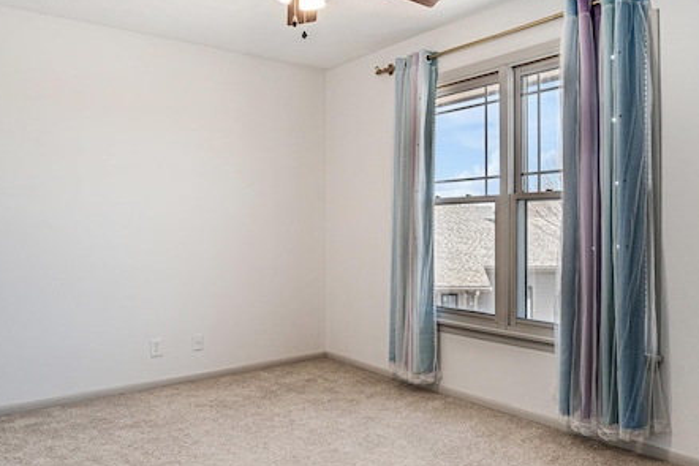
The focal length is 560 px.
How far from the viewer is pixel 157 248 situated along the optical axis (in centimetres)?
419

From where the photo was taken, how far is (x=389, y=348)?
425 centimetres

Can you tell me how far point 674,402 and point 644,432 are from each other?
0.21 m

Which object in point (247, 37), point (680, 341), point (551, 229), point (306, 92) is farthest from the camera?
point (306, 92)

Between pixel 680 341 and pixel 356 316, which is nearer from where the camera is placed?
pixel 680 341

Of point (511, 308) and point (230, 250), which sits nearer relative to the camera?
point (511, 308)

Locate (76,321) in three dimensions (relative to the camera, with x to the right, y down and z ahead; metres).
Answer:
(-1.88, 0.61, 3.82)

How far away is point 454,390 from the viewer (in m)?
3.92

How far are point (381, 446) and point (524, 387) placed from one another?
1.03 meters

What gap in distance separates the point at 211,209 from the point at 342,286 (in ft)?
4.40

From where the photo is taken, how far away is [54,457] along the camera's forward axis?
9.36ft

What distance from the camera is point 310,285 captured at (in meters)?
5.07

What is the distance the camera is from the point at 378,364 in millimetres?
4578

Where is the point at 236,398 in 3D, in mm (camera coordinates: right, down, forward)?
(-791, 1161, 3871)

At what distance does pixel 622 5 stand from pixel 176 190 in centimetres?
318

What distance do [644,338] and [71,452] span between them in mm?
3013

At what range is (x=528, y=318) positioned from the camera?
357 cm

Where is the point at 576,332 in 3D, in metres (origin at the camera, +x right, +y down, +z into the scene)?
(1.25, 0.55, 3.08)

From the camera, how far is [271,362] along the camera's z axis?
4.77 m

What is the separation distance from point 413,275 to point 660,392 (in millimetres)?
1732

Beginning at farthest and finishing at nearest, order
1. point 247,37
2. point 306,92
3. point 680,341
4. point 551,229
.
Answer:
point 306,92, point 247,37, point 551,229, point 680,341

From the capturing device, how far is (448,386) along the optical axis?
3.98 metres
